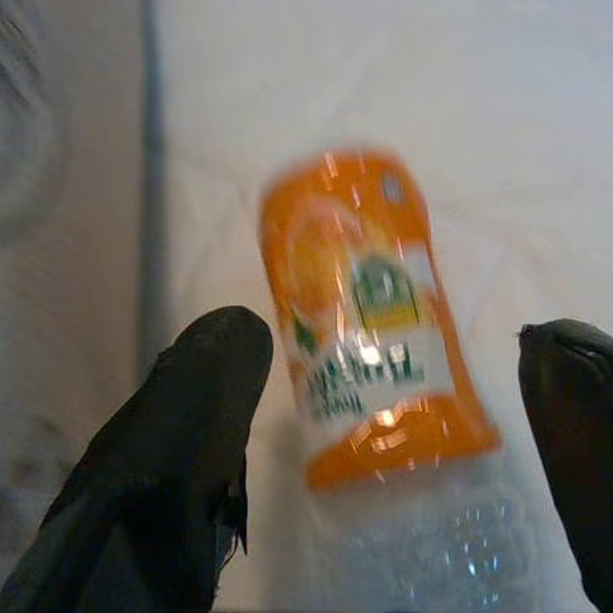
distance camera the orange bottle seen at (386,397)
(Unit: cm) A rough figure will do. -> 14cm
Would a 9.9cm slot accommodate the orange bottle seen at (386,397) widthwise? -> Yes
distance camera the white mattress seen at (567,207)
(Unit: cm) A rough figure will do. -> 21cm
